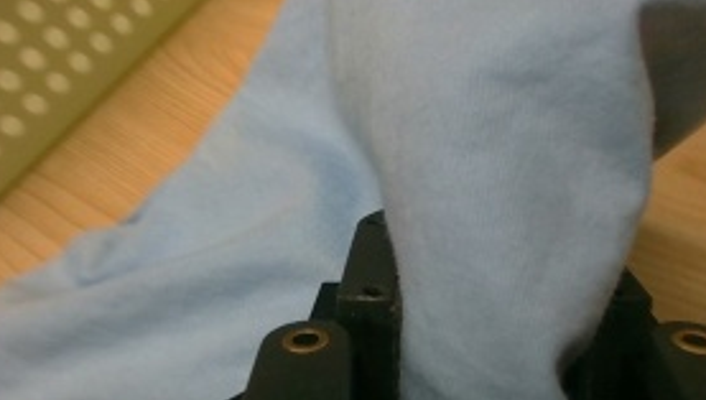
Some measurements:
Q1. checking depth order, pixel 151,286 or pixel 615,184 nearer the camera? Use a full sentence.
A1. In the depth comparison of pixel 151,286 and pixel 615,184, the closer one is pixel 615,184.

Q2. So is pixel 595,205 further from the camera than 0.1 m, would you say? Yes or no?
A2. no

Q3. Compute the depth of pixel 465,108 in camera coordinates. Use a full sentence.
A3. Seen from the camera, pixel 465,108 lies at a depth of 0.073 m.

Q4. Looking at this photo, what's the depth of pixel 442,179? Use a full sentence.
A4. Pixel 442,179 is at a depth of 0.073 m.

Q5. Camera distance of pixel 424,143? Use a full sentence.
A5. Pixel 424,143 appears at a camera distance of 0.075 m.

